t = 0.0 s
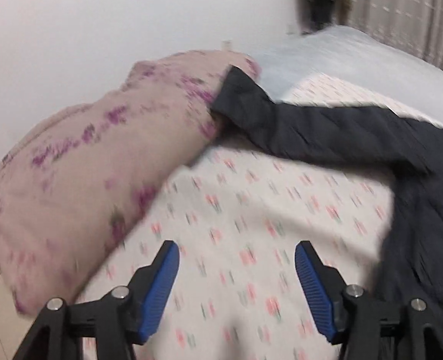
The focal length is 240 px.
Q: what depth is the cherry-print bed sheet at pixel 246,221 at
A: It's 25.5 cm away.
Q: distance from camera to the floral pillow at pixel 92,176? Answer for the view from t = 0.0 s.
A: Depth: 21.1 cm.
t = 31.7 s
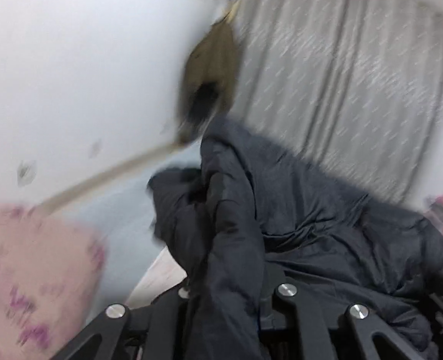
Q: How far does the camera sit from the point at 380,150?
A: Estimated at 177.9 cm.
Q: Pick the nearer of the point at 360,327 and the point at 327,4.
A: That would be the point at 360,327.
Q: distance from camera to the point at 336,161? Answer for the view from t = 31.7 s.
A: It's 200.0 cm away.
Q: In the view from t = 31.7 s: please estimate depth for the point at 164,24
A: Somewhere near 143.5 cm.
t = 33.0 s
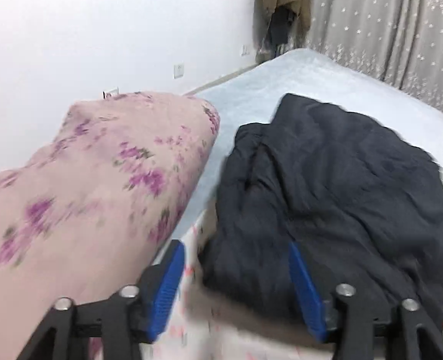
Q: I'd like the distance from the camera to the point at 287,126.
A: I'd estimate 26.6 cm.
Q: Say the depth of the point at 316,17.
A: The point at 316,17 sits about 152.6 cm away.
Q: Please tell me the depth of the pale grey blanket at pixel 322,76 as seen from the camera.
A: Somewhere near 89.0 cm.
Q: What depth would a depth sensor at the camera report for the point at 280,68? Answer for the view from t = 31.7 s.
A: I'd say 212.4 cm.
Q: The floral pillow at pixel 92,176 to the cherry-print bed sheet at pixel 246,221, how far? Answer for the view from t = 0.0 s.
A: roughly 17.0 cm
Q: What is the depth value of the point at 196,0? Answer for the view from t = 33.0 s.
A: Somewhere near 110.7 cm.
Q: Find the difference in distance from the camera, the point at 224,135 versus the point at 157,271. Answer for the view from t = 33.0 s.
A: by 39.1 cm
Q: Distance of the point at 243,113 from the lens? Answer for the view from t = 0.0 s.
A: The depth is 33.3 cm.
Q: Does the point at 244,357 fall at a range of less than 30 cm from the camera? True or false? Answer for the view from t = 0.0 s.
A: True.
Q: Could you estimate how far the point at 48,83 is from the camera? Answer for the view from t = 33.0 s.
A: It's 69.2 cm away.
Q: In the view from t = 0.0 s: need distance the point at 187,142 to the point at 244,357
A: About 24.4 cm apart.
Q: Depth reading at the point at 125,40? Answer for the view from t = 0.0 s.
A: About 84.3 cm from the camera.
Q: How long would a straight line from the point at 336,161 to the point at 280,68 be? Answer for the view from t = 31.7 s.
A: The distance is about 106.6 cm.
